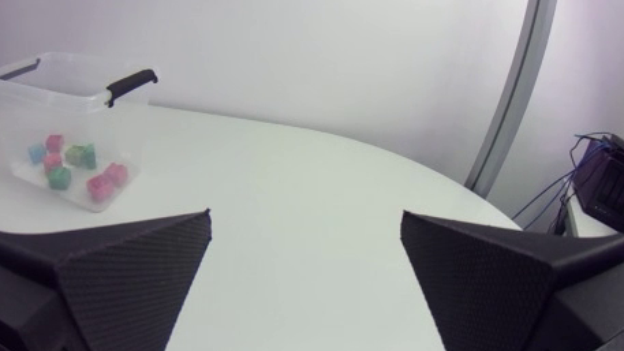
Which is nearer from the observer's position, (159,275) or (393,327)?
(159,275)

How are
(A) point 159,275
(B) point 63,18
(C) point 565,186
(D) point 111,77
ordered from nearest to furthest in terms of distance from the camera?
(A) point 159,275 → (D) point 111,77 → (B) point 63,18 → (C) point 565,186

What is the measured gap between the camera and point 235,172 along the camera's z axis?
0.544m

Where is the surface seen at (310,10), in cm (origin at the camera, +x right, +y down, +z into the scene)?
(-0.3, -38.6, 65.6)

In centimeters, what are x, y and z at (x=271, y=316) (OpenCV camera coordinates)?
(-4.4, 15.5, 31.5)

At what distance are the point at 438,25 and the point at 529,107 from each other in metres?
0.450

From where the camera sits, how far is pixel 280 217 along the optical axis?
46.7cm

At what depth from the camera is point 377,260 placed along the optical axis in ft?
1.404

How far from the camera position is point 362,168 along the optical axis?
66.8cm

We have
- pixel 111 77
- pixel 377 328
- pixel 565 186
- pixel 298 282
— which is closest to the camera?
pixel 377 328

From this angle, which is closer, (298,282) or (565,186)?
(298,282)

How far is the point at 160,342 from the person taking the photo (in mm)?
68

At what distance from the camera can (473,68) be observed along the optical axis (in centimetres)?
77.2

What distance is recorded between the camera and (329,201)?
532mm

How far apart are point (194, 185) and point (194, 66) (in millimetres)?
368

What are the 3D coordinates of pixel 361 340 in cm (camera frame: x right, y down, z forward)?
(5.4, 18.5, 30.7)

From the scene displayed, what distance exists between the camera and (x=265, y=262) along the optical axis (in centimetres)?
38.1

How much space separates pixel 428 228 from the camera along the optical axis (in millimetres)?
88

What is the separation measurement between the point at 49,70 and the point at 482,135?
1.155 m

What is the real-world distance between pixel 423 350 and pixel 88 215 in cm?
46.7

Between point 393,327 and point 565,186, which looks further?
point 565,186

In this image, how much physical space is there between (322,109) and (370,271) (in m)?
0.495

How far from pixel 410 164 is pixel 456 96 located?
0.914 feet
